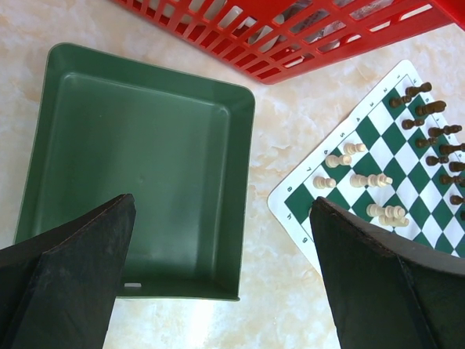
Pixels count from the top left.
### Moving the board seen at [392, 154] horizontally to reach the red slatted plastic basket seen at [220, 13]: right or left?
left

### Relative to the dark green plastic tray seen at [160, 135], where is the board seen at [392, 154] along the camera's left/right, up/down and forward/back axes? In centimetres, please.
right by 31.3 cm; down by 1.7 cm; forward by 11.7 cm

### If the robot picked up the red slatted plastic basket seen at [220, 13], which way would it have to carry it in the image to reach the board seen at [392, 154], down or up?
down

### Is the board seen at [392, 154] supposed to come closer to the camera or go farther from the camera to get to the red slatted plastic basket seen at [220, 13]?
closer

